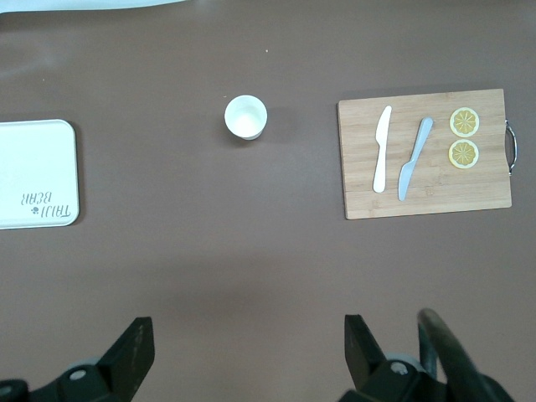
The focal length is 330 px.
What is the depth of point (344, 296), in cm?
66.3
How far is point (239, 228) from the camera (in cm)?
66.7
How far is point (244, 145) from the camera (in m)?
0.666
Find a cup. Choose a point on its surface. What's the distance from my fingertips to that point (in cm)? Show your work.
Where the fingertips would meet: at (248, 320), depth ≈ 16.4 cm
Cup: at (246, 115), depth ≈ 64.2 cm
Ahead = object depth − fingertip depth = 64.2 − 16.4 = 47.8 cm
Right of the fingertips ≈ -3.6 cm
Down from the fingertips ≈ -23.2 cm
Straight-line distance = √(ahead² + right² + down²) = √(47.8² + (-3.6)² + (-23.2)²) = 53.3 cm
